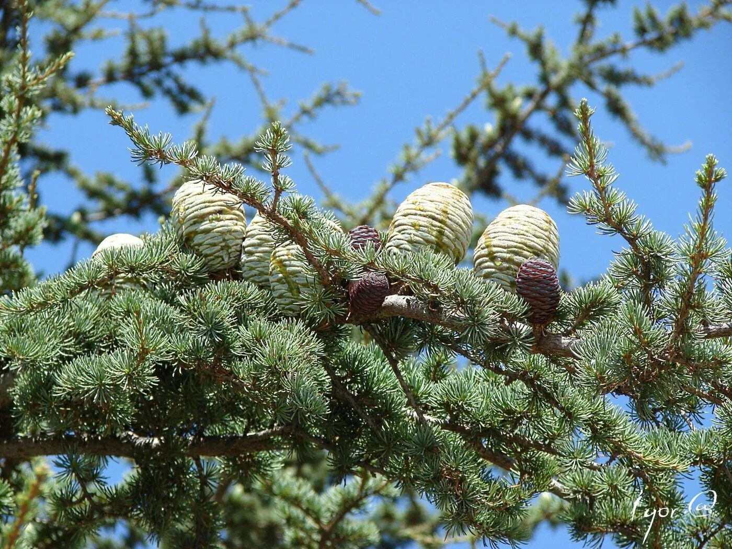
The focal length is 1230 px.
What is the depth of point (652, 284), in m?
0.718
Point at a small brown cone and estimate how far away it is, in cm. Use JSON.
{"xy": [539, 289], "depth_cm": 71.3}
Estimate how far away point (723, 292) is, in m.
0.678
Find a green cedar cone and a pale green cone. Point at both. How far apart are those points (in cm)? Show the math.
Green cedar cone: pixel (209, 223), depth ≈ 83.1 cm
Pale green cone: pixel (290, 275), depth ≈ 78.6 cm
Offset across the image ≈ 6.7 cm
Depth offset = 83.1 − 78.6 = 4.5 cm
Distance = √(offset across the image² + depth offset²) = √(6.7² + 4.5²) = 8.1 cm
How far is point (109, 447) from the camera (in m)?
0.843
